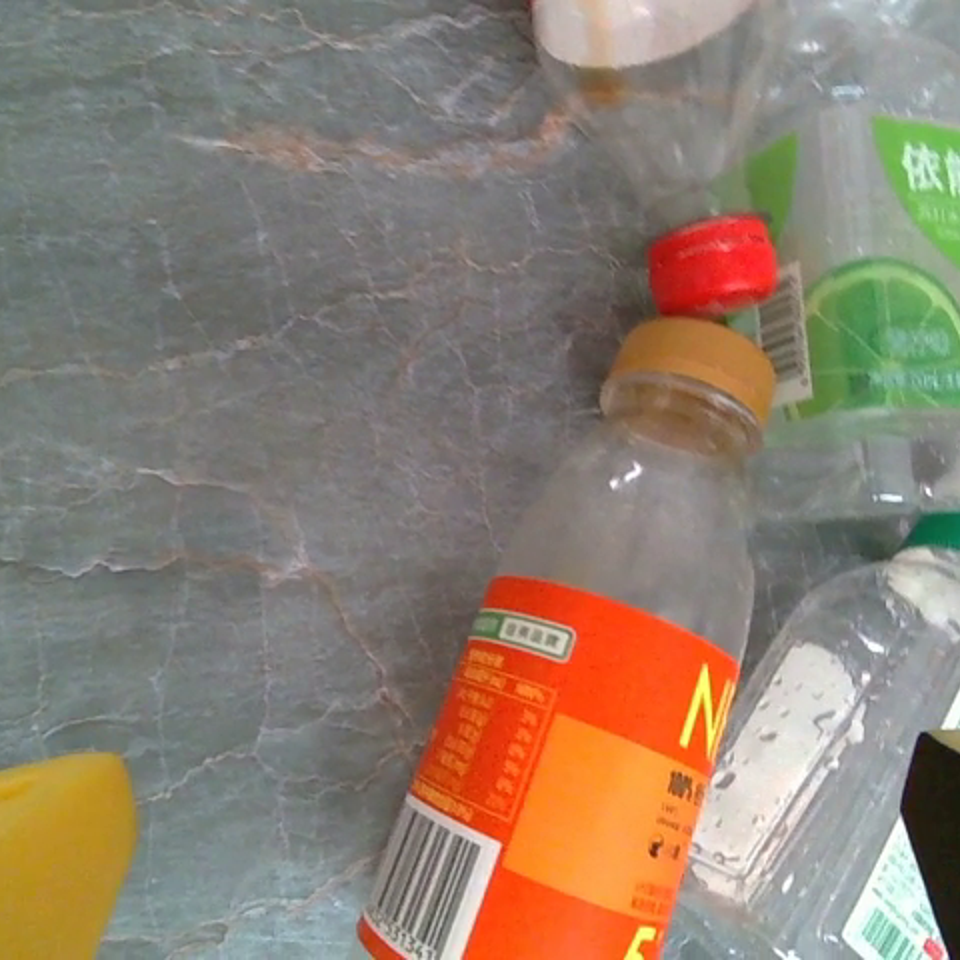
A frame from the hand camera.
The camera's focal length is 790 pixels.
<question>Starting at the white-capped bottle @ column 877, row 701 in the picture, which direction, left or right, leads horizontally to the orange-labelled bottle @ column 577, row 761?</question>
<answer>left</answer>
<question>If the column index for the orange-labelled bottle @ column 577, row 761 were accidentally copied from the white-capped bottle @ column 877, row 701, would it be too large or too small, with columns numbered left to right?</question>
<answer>too large</answer>
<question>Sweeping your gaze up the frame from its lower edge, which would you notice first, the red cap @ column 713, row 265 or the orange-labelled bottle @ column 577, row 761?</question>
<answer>the orange-labelled bottle</answer>
